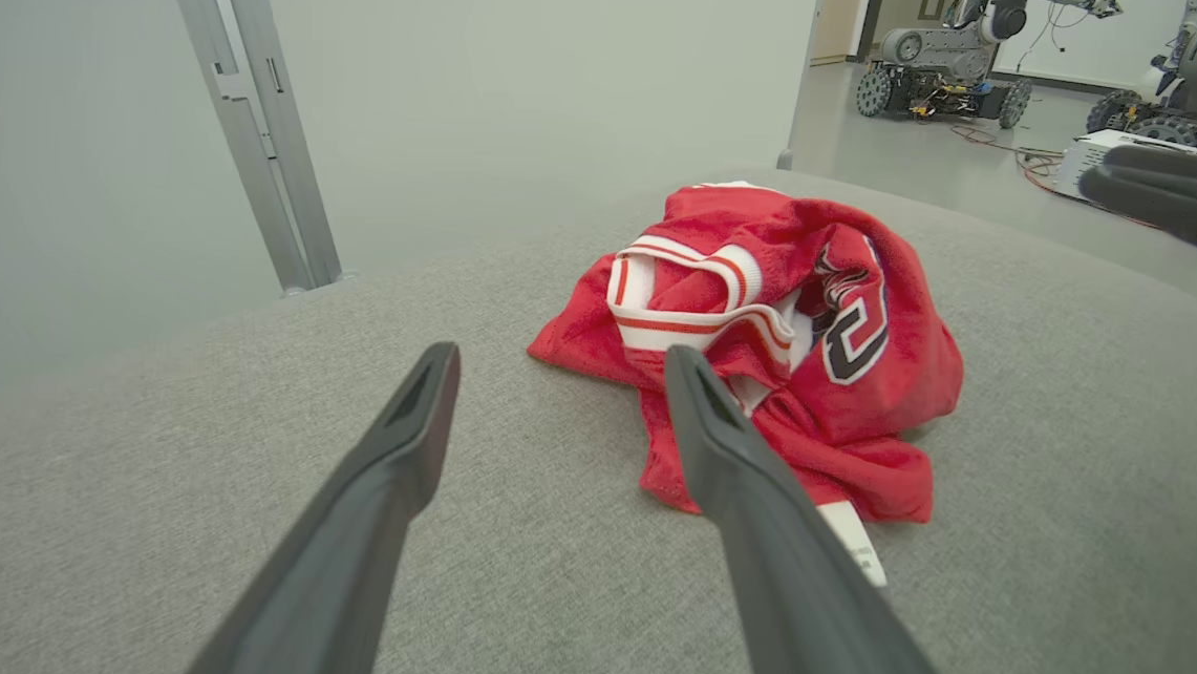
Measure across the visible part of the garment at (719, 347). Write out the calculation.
Physical span ≈ 18.7 cm
Edges: (560, 313), (957, 398)
Span in the image = √((957 - 560)² + (398 - 313)²) = 406 px
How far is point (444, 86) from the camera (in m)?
0.66
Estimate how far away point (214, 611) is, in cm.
17.8
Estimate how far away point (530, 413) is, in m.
0.25
